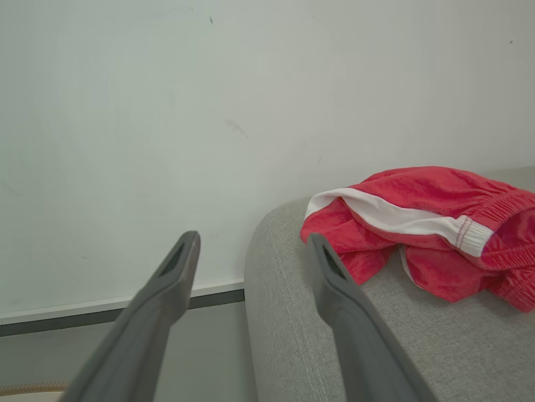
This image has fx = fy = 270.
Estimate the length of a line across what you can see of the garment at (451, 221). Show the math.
True size ≈ 9.8 cm
Edges: (437, 296), (461, 170)
Size in the image = √((461 − 437)² + (296 − 170)²) = 128 px
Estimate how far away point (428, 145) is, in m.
0.563
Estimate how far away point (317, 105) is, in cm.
49.4
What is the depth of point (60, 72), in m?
0.411
